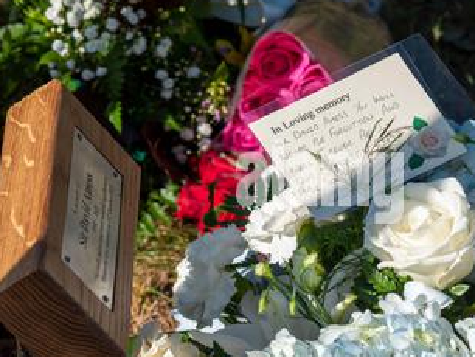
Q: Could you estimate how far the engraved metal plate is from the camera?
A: 94.5 cm
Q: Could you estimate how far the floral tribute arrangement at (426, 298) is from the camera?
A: 89.6 cm
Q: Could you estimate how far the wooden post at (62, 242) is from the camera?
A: 89.7 cm
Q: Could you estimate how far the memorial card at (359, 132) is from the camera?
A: 102.0 cm
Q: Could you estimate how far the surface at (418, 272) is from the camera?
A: 90.8 cm
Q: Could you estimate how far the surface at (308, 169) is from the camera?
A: 98.9 cm
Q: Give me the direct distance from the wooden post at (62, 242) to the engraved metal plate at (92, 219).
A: 5.0 cm
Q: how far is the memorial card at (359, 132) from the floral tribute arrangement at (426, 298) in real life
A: 16.2 cm
